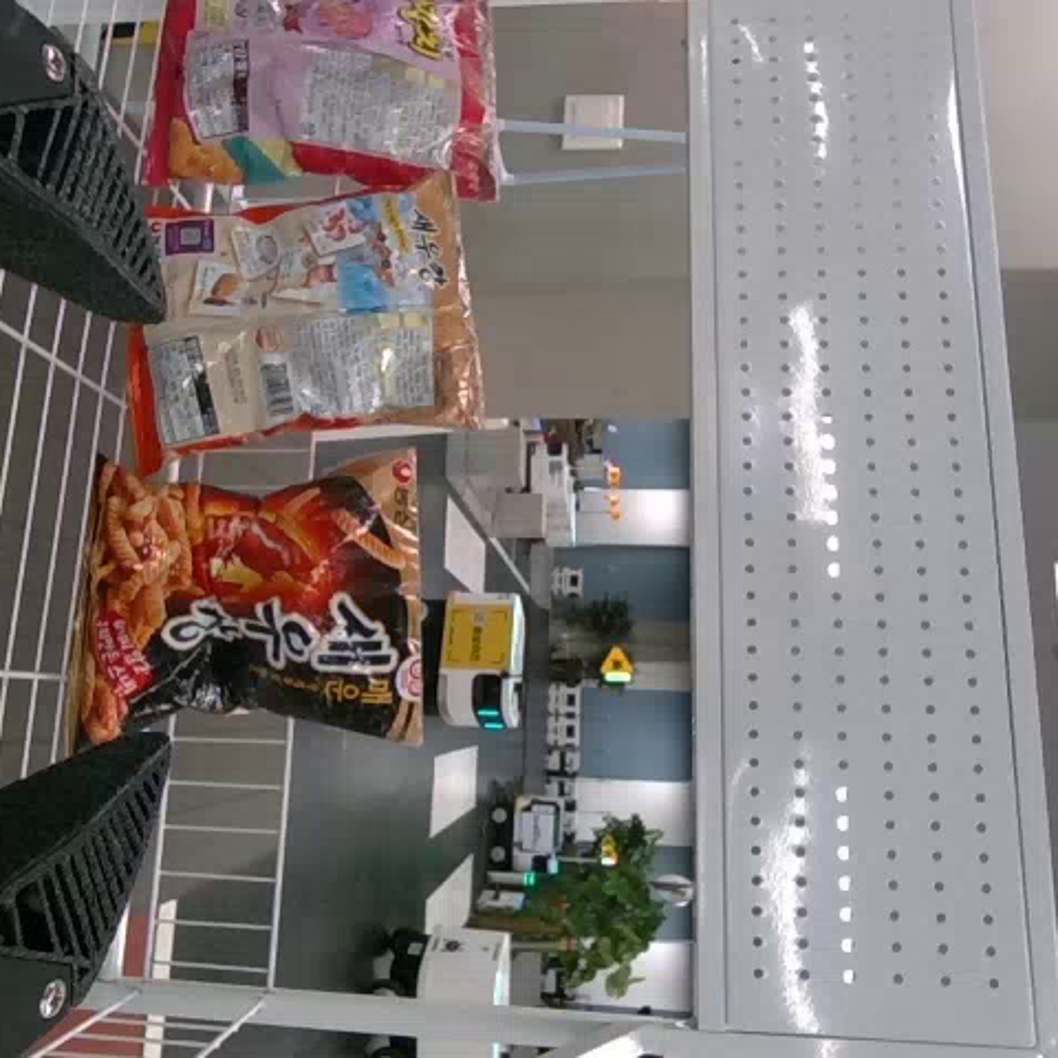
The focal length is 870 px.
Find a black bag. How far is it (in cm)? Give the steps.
Position in the image: (265, 598)
Opposite edges: (81, 601), (423, 597)
Span in pixels = sqrt((423 - 81)**2 + (601 - 597)**2) = 342 px
Actual span ~ 18.6 cm
Depth = focal length * actual span / span in pixels = 870 * 18.6 / 342 = 47.3 cm
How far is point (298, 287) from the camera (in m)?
0.518
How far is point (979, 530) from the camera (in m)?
0.519
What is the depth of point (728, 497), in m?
0.533
